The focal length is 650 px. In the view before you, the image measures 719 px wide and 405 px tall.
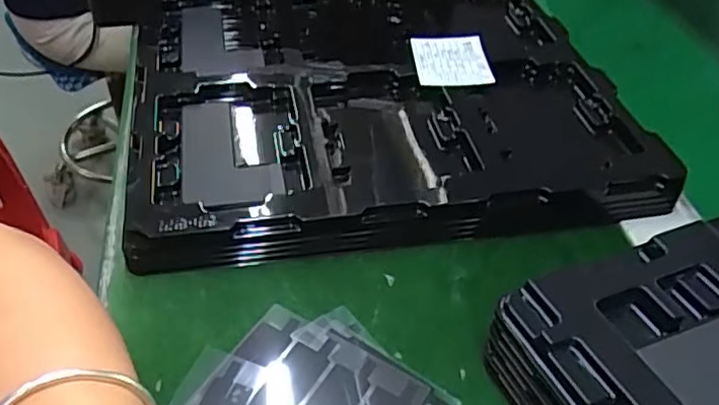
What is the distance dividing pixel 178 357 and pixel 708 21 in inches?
33.11

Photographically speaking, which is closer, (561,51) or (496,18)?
(561,51)

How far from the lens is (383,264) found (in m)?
0.36

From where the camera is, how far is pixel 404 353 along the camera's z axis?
1.056 feet

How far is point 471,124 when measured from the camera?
418 mm

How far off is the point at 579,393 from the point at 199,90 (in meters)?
0.30

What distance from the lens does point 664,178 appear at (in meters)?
0.38

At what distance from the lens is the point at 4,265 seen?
0.27m

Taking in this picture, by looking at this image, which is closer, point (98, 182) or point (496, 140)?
point (496, 140)

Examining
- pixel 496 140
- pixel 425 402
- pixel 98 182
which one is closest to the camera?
pixel 425 402

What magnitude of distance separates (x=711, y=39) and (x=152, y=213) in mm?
837

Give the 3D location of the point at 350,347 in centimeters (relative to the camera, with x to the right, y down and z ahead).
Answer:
(-0.5, 7.1, 31.9)

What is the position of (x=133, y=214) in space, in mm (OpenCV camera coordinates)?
(-122, 7, 341)

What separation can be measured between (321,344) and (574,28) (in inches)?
20.24

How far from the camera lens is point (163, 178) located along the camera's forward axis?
0.37 metres

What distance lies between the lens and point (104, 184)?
139.8 cm

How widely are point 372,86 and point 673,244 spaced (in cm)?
22.8

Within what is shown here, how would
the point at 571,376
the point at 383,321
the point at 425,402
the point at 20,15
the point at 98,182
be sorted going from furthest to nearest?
1. the point at 98,182
2. the point at 20,15
3. the point at 383,321
4. the point at 425,402
5. the point at 571,376

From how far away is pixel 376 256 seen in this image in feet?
1.21

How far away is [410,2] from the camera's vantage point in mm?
548

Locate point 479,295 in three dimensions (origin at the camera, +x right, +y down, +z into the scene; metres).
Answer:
(0.063, 0.050, 0.349)

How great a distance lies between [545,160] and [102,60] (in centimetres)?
90.9
